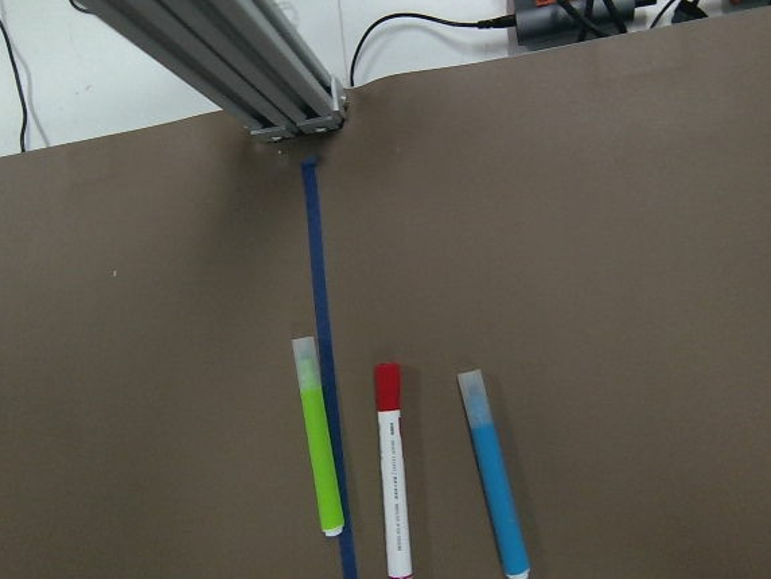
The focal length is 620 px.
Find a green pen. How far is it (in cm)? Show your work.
Position in the image: (331, 515)
Endpoints: (302, 339), (334, 535)
Apparent size = √((334 − 302)² + (535 − 339)²) = 199 px
Physical size ≈ 13.2 cm
Distance = focal length × physical size / apparent size = 620 × 13.2 / 199 = 41.1 cm
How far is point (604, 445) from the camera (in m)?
0.400
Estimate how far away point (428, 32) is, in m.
0.560
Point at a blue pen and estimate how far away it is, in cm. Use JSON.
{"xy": [495, 484], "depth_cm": 39.5}
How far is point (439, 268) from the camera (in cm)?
43.2
